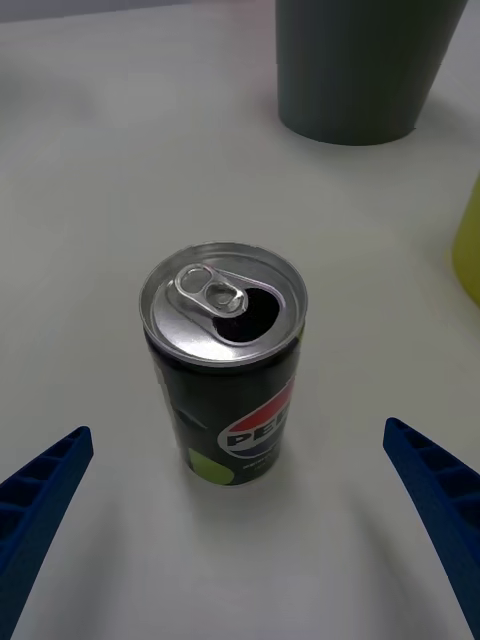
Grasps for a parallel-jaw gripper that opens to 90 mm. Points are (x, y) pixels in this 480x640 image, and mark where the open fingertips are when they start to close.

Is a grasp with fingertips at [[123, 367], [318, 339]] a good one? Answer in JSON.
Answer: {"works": true}

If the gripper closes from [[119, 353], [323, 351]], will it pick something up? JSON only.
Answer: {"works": true}

